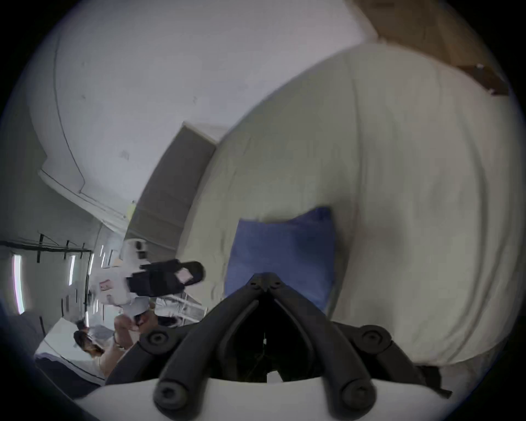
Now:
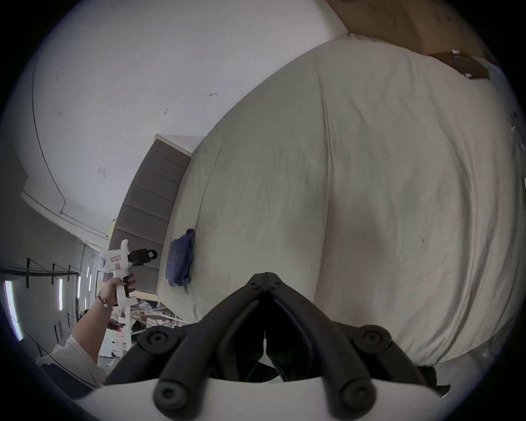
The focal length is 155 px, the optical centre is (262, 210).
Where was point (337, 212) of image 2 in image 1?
[366, 210]
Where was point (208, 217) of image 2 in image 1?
[233, 206]
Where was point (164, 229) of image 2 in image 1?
[185, 214]
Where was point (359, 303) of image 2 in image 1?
[379, 299]
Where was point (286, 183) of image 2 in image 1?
[318, 179]
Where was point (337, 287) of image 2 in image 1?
[359, 282]
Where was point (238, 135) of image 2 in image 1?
[268, 128]
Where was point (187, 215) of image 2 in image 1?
[211, 201]
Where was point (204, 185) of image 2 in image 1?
[231, 175]
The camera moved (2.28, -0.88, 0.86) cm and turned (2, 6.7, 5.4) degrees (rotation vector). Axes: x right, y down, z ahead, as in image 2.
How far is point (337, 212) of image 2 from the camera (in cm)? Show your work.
In image 1: (366, 210)
Lens distortion: too large to triangulate
Depth by eye ≈ 21.5 cm
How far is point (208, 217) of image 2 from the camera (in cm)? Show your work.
In image 1: (233, 206)
Lens distortion: small
Corrected for the turn = (233, 206) rotated by (-2, -6.7, -5.4) degrees = (214, 215)
Disparity in x = 214 − 208 = 6 px, too small to triangulate
Depth by eye ≈ 49.9 cm
